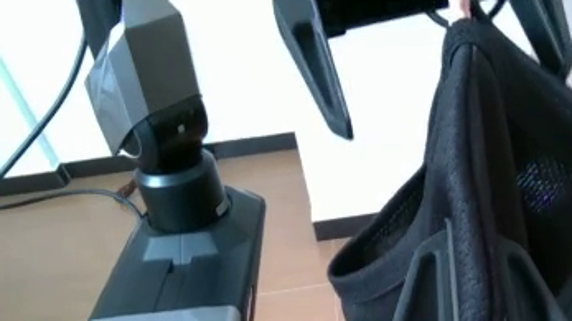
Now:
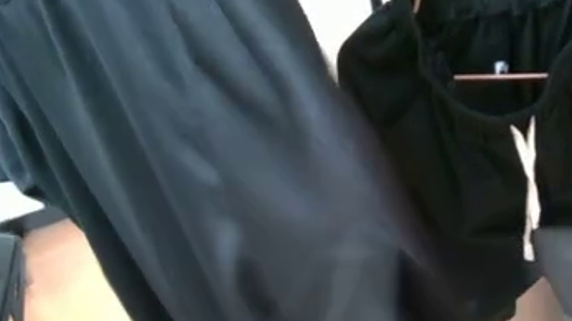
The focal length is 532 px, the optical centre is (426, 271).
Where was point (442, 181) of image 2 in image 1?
out of view
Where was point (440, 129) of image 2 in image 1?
out of view
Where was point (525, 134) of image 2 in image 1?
out of view
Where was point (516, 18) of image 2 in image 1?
out of view
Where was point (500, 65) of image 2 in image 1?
out of view
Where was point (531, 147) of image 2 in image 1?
out of view
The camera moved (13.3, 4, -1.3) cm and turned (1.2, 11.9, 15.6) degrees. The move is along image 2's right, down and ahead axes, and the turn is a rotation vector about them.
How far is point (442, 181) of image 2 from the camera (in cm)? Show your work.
In image 1: out of view, so can't triangulate
Depth: about 62.1 cm
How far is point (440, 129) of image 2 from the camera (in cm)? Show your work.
In image 1: out of view, so can't triangulate
Depth: about 58.5 cm
